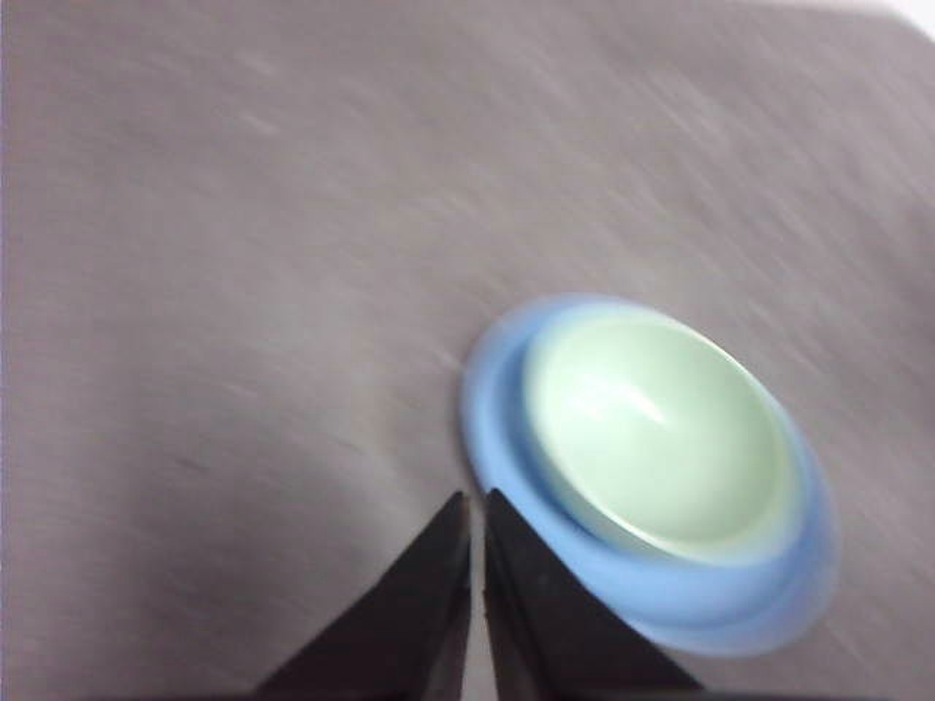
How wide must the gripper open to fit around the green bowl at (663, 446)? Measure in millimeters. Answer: around 134 mm
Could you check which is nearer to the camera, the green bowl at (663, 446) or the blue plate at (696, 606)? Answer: the blue plate
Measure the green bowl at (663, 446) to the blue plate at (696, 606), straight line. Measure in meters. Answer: around 0.090 m
